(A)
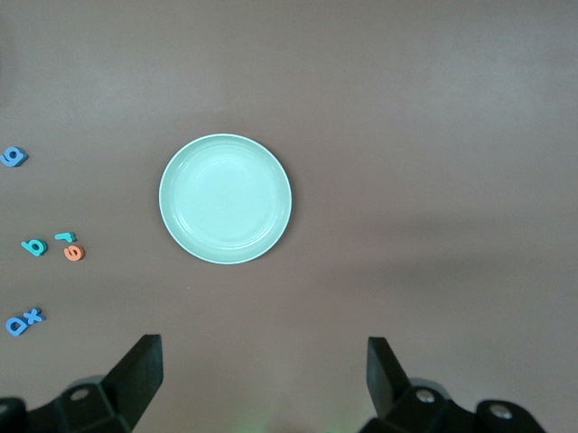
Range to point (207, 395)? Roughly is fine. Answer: 25 inches.
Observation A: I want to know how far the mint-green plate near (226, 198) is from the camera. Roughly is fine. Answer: That's 21 inches.
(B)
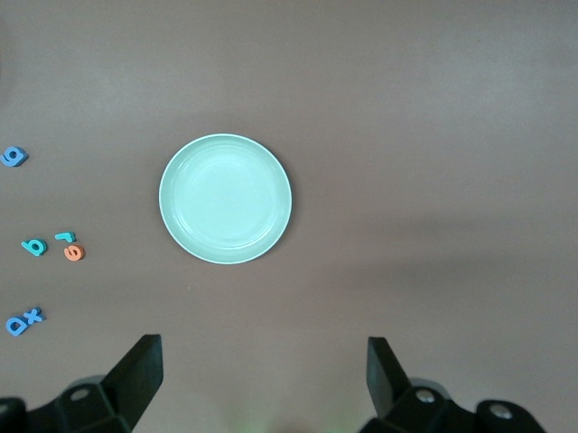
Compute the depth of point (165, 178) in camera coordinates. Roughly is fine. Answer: Depth: 20 inches.
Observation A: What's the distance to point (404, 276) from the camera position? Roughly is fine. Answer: 23 inches.
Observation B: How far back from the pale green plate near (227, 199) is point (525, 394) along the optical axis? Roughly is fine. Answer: Around 3 inches deeper.
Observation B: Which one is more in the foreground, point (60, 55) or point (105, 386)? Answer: I'd say point (105, 386).
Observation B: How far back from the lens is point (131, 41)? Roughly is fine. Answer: The camera is 20 inches from point (131, 41).
